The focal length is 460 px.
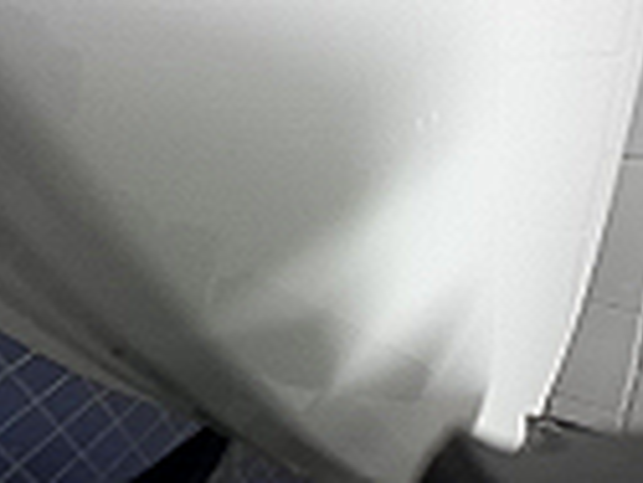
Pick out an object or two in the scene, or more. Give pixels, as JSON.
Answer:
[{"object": "glossy lid", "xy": [264, 192]}]

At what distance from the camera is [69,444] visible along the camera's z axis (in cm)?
55.9

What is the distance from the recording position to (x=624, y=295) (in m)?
0.470

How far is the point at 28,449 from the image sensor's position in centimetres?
51.9

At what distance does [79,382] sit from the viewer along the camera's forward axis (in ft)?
1.824

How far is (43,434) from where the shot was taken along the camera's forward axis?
1.743 ft

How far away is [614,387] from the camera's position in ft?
1.749
